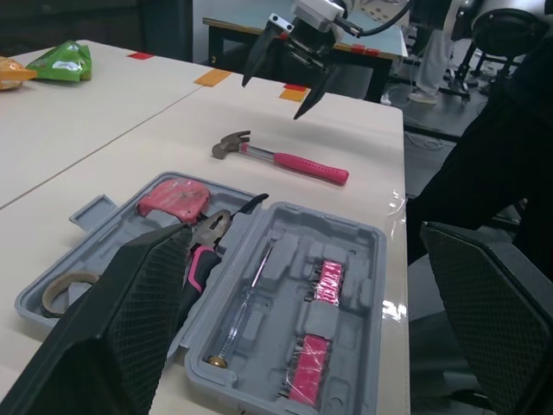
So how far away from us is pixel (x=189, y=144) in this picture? 46.7 centimetres
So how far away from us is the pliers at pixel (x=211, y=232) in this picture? 30.3 centimetres
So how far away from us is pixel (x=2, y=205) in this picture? 32.3 centimetres
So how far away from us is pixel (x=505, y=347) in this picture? 6.6 centimetres
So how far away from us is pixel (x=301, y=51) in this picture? 41.0 centimetres
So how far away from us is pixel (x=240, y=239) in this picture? 30.0 centimetres
